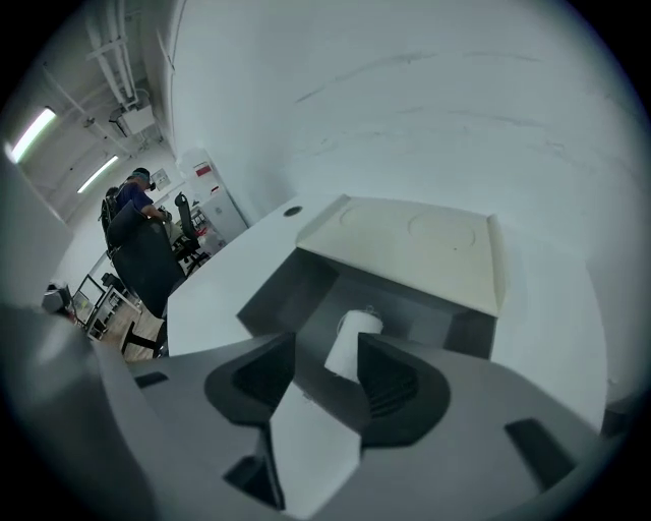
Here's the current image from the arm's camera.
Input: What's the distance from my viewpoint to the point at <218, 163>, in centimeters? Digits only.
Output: 88.1
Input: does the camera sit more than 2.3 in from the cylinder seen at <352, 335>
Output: yes
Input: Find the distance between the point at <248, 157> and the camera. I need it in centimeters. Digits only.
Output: 60.2
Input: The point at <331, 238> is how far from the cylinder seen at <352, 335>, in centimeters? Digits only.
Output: 11.7
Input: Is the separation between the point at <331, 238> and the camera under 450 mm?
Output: yes
